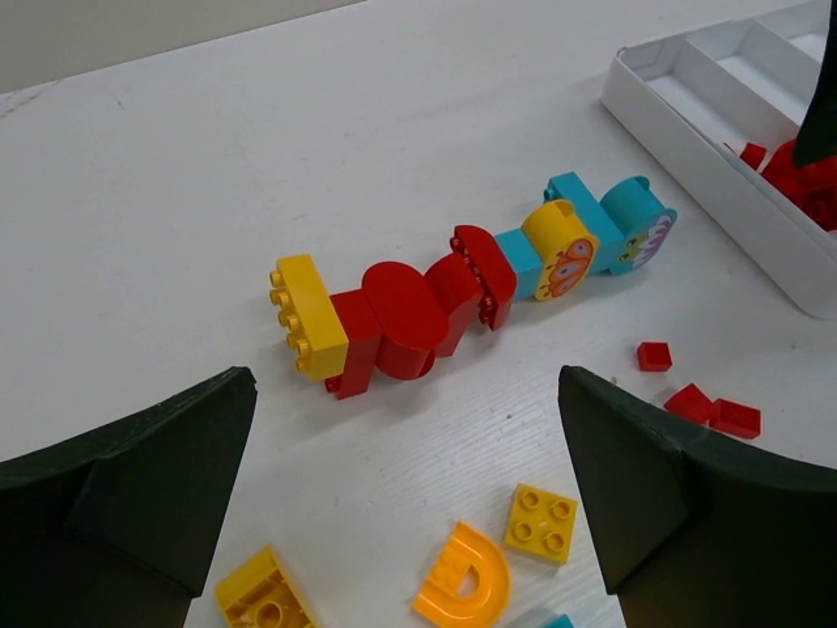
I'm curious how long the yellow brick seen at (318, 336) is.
It comes to about 69 millimeters.
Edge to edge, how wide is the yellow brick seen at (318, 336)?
About 27 millimeters, judging by the image.
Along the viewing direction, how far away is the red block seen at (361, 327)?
I'd say 266 millimeters.
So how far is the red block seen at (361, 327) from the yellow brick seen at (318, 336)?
Estimated: 23 millimeters.
